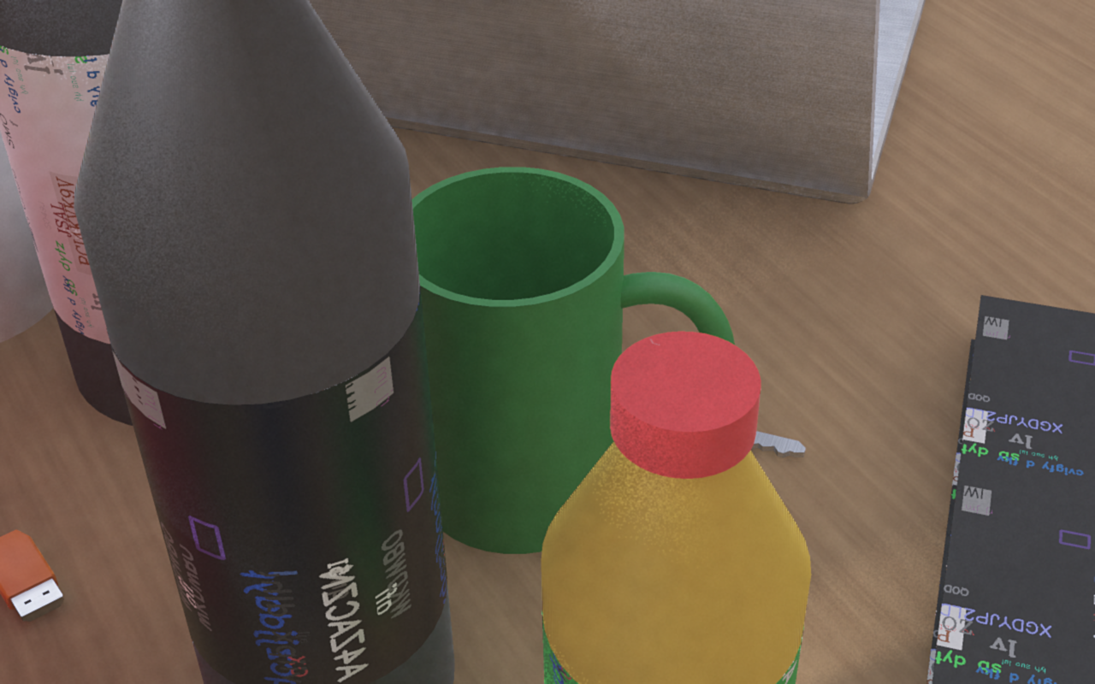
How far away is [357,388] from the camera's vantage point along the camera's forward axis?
35.0cm

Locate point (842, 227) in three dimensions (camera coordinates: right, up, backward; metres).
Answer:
(0.125, 0.049, -0.638)

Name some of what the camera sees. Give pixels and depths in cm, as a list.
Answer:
- laptop [647,81]: 59.1 cm
- bottle [676,534]: 30.7 cm

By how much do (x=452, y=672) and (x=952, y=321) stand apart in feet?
0.827

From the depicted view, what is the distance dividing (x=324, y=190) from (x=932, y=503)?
0.281m

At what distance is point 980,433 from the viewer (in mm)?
510

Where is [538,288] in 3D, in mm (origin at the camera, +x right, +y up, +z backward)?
(-3, 18, -515)

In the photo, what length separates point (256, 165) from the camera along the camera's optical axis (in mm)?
312

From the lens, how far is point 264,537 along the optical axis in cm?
37.0

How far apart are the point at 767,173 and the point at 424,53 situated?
0.506ft

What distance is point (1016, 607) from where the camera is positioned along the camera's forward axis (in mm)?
454

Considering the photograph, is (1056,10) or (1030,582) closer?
(1030,582)

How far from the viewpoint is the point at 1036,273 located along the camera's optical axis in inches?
24.11

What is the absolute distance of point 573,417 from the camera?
470mm

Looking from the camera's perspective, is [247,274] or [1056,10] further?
[1056,10]

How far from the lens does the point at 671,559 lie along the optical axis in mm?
309

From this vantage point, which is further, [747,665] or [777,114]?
[777,114]

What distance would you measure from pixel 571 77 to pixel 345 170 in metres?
0.295
